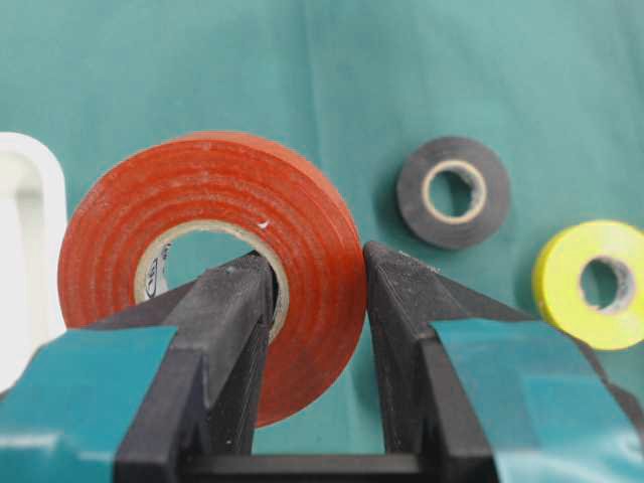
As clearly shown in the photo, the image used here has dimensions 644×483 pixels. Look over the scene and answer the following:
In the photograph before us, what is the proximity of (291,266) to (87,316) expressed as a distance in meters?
0.051

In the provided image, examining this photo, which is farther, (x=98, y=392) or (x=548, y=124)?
(x=548, y=124)

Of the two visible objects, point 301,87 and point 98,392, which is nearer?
point 98,392

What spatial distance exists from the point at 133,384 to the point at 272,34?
35.2 cm

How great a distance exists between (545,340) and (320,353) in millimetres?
76

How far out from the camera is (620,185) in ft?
1.299

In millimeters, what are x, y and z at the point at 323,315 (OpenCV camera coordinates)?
(3, 19, 156)

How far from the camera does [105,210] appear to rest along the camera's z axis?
0.480ft

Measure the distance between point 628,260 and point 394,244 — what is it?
0.445 ft

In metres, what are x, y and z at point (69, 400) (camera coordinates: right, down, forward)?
(-0.030, 0.020, 0.078)

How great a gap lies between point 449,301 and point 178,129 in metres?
0.315

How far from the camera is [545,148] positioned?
39.8cm

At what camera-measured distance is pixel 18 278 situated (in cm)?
38.5

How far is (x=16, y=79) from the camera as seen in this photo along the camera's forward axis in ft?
1.304

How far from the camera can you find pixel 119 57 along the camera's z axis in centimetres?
40.0

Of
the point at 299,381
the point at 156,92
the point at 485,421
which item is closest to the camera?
the point at 485,421

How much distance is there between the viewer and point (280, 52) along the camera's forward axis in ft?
1.318

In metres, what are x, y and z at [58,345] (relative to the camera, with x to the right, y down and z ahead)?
(-0.036, 0.015, 0.090)

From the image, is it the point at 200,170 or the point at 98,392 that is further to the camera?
the point at 200,170

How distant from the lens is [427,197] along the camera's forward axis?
0.375 metres

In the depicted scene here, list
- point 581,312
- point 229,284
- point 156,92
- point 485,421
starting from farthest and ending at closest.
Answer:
1. point 156,92
2. point 581,312
3. point 229,284
4. point 485,421

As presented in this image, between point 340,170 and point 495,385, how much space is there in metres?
0.318

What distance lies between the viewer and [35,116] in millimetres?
395
